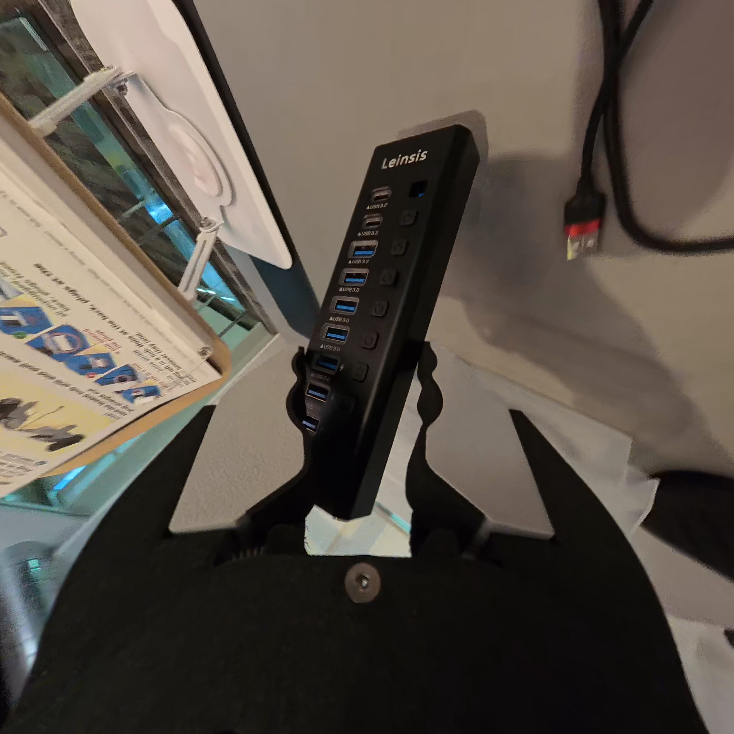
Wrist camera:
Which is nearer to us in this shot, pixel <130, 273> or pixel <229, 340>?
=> pixel <130, 273>
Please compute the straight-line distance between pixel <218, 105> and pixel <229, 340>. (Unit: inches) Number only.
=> 159.2
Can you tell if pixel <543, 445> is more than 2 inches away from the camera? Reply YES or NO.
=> YES
